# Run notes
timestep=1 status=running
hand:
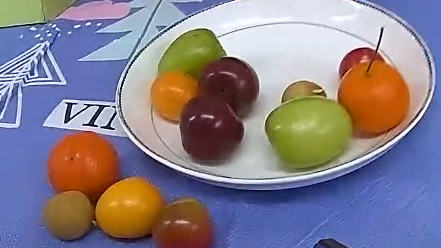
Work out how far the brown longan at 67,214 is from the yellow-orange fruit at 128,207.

33 millimetres

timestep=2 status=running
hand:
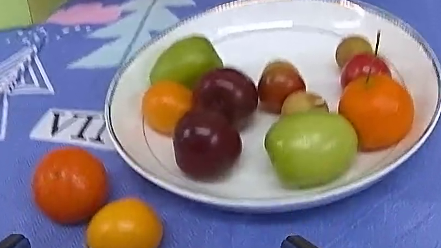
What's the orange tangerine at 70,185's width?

40 millimetres

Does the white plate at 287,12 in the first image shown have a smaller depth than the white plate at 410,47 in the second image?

no

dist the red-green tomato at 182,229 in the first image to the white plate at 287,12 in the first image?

219 millimetres

